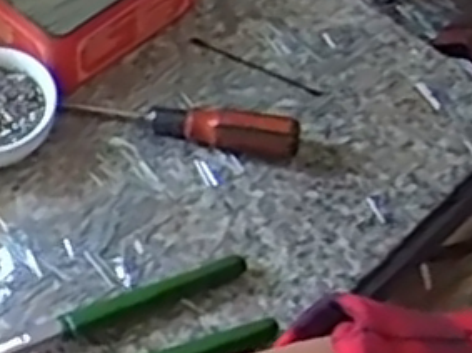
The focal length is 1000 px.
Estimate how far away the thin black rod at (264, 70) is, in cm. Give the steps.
Edges: (190, 39), (323, 95)
Physical size: about 8.6 cm
Size in pixels = sqrt((323 - 190)^2 + (95 - 39)^2) = 144 px
Distance from the camera = focal length * physical size / size in pixels = 1000 * 8.6 / 144 = 59.7 cm
